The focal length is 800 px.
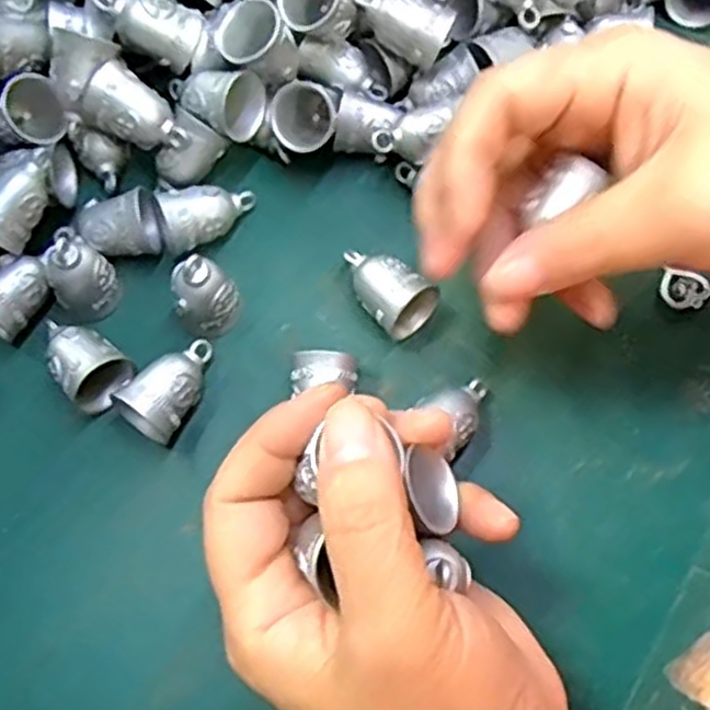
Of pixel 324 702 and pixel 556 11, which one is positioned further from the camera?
pixel 556 11

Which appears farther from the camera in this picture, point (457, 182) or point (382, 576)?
point (457, 182)

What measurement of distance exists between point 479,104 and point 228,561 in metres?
0.137

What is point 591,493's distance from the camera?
27.7 cm

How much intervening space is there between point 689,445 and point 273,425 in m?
0.163

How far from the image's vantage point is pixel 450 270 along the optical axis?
0.237 meters

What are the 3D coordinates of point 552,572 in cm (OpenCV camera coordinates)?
(6.6, 7.2, 26.5)

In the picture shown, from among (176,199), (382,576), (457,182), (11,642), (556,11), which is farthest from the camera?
(556,11)

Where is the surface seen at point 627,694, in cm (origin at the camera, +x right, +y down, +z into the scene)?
(8.7, 10.9, 25.5)

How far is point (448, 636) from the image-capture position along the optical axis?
170 mm

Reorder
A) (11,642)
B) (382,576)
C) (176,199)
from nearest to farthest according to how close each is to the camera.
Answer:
1. (382,576)
2. (11,642)
3. (176,199)

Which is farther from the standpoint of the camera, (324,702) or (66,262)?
(66,262)

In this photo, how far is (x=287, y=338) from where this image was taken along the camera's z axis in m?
0.298

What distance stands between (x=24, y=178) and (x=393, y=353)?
0.145m

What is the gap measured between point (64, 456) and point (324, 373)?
96mm

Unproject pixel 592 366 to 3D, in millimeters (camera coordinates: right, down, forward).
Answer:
(88, 4, 295)

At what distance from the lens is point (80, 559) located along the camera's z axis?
0.893 feet

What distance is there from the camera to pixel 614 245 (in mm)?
222

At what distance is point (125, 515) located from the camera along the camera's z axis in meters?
0.276

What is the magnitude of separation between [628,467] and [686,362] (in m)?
0.048

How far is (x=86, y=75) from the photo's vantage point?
284 millimetres

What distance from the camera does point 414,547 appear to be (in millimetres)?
175

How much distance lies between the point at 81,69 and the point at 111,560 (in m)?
0.173
